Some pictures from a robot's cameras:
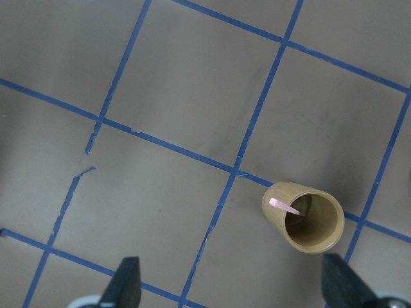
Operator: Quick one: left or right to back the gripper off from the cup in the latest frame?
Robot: left
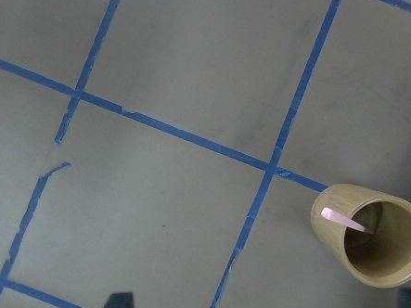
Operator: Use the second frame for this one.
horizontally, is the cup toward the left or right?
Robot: right
